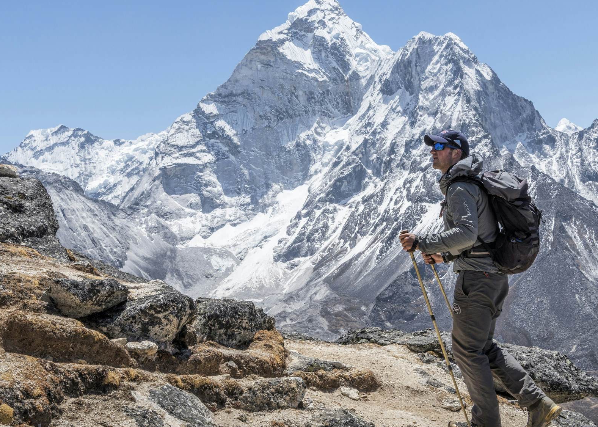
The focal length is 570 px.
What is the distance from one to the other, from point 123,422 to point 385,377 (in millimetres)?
5649

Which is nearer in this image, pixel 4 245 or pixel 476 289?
pixel 476 289

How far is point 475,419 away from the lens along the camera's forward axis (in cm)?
755

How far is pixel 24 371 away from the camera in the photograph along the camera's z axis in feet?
17.2

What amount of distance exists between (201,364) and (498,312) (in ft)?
13.0

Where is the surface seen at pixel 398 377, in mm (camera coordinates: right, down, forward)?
(1723, 2851, 9983)

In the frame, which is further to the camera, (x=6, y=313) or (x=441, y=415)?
(x=441, y=415)

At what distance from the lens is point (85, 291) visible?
23.9ft

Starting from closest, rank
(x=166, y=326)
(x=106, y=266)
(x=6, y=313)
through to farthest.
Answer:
1. (x=6, y=313)
2. (x=166, y=326)
3. (x=106, y=266)

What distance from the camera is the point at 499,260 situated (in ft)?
23.1

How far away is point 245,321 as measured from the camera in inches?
389

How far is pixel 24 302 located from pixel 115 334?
1.19m

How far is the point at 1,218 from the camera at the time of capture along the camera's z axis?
11.3 meters

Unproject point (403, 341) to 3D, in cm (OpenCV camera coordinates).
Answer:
(246, 302, 1357)

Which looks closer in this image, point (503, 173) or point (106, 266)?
point (503, 173)

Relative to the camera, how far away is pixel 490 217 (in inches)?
281

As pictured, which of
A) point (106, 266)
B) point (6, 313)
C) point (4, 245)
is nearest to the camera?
point (6, 313)

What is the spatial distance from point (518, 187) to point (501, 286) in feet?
4.07

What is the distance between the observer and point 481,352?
724cm

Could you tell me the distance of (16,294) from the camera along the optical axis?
23.4ft

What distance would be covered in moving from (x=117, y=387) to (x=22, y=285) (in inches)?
97.7

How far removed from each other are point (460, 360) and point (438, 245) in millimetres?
1617

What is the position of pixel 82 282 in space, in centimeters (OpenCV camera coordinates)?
(-281, 90, 733)
